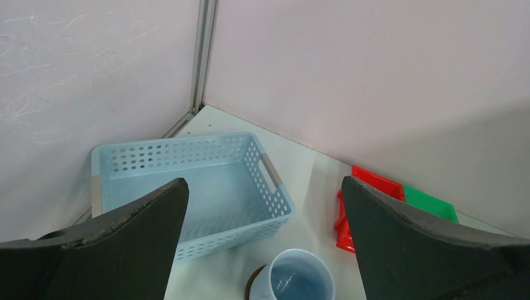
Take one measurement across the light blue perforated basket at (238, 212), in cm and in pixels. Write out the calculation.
Actual span ≈ 22.5 cm
Edge pixels: (187, 137), (197, 257)
Span in pixels = √((197 − 187)² + (257 − 137)²) = 120 px
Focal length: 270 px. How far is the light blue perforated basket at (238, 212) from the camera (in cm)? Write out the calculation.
Distance = focal length × actual span / span in pixels = 270 × 22.5 / 120 = 50.6 cm
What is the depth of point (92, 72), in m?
0.38
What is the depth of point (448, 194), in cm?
69.4
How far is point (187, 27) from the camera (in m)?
0.57
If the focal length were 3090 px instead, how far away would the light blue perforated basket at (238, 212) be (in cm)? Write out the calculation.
Distance = focal length × actual span / span in pixels = 3090 × 22.5 / 120 = 579.4 cm
